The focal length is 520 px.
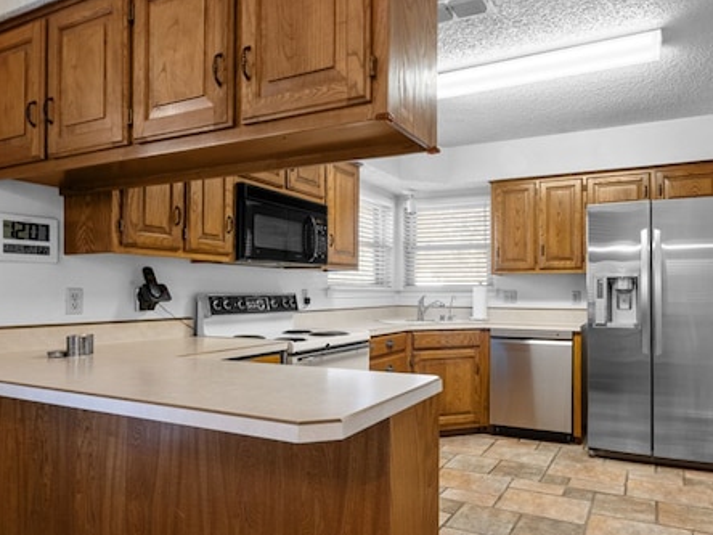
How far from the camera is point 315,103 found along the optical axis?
1.46 m

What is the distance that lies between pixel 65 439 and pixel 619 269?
131 inches

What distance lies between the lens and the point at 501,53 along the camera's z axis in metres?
2.92

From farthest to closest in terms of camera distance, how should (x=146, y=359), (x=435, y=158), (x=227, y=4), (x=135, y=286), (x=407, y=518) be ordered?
(x=435, y=158) → (x=135, y=286) → (x=146, y=359) → (x=227, y=4) → (x=407, y=518)

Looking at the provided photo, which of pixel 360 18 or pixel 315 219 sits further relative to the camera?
pixel 315 219

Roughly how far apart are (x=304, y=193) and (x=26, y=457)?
2.12 metres

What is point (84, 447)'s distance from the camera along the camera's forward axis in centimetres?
183

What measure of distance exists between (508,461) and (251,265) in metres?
2.17

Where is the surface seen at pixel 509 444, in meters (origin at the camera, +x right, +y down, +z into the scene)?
(1.17, 1.35, 3.85)

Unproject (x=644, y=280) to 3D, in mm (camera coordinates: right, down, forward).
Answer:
(1972, 89, 3398)

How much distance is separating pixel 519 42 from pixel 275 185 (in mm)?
1628

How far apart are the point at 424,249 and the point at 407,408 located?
4053 millimetres

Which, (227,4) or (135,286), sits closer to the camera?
(227,4)

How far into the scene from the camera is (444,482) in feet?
10.1

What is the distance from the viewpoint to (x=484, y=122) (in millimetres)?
4062

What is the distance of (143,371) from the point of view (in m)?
1.70

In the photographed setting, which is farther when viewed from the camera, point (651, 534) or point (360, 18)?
point (651, 534)

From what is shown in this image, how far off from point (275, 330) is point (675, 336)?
105 inches

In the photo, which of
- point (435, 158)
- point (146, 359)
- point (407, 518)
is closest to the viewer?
point (407, 518)

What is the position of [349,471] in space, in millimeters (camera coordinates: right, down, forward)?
(-16, 521, 1322)

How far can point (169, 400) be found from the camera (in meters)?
1.22

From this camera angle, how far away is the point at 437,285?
17.0 ft

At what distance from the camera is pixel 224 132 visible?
1.63m
